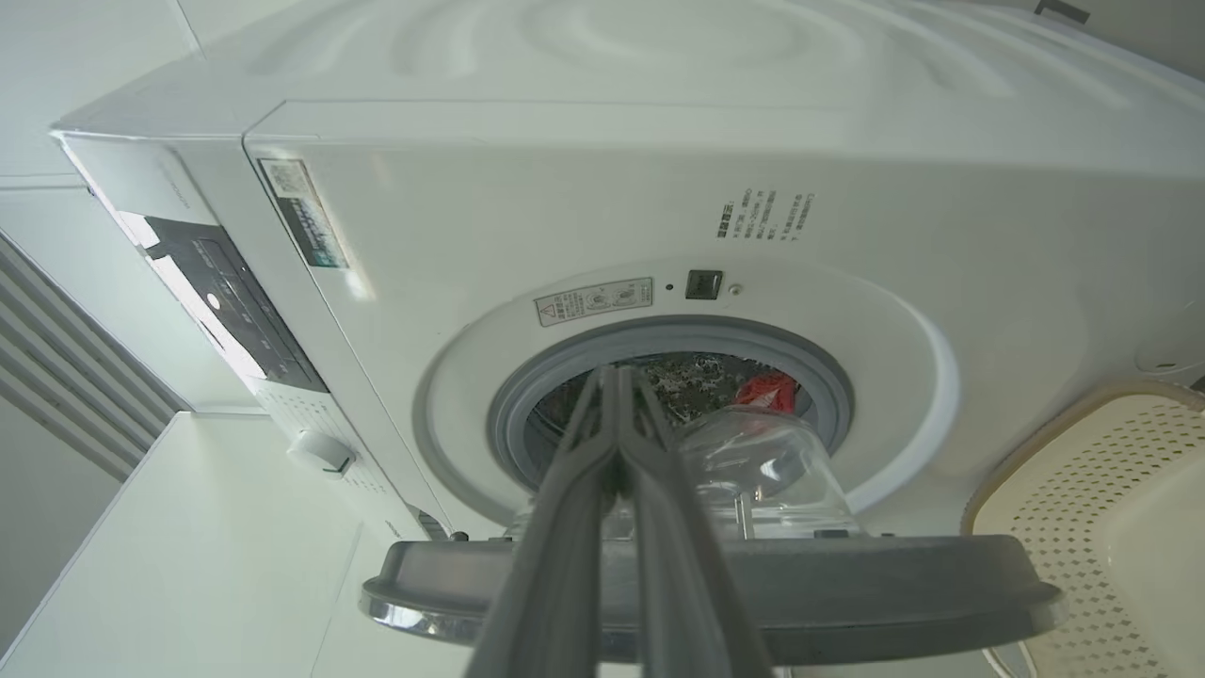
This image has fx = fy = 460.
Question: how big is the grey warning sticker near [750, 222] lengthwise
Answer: 4.5 cm

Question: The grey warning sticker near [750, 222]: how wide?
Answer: 2.7 cm

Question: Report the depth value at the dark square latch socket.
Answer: 29.1 cm

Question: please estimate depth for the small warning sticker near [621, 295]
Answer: 29.7 cm

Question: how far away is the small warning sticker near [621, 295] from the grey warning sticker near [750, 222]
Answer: 9.2 cm

